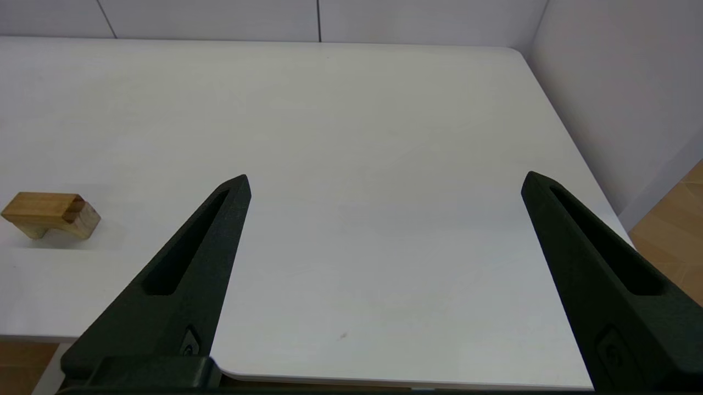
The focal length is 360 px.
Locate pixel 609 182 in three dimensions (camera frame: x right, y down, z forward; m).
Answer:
(0.339, -0.023, 0.464)

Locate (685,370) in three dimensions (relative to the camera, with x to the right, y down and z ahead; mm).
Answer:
(58, 30, 62)

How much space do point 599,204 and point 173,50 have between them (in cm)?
77.0

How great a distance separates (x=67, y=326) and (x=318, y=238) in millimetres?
243

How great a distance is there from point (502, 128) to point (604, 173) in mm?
146

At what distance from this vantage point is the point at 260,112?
0.55 metres

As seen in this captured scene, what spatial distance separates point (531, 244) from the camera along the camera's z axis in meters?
0.39

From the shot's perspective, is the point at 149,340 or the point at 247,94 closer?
the point at 149,340

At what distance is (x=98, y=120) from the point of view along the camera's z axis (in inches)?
21.15

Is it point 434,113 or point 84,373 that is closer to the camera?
point 84,373

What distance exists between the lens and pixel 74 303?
13.19 inches

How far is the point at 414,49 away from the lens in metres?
0.71

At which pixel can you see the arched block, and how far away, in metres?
(50, 214), 0.350 metres

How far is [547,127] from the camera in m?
0.53

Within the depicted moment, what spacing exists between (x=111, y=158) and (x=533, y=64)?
2.435 feet

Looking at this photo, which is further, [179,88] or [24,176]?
[179,88]

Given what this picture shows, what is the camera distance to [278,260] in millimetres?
370

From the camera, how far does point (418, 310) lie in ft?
1.10
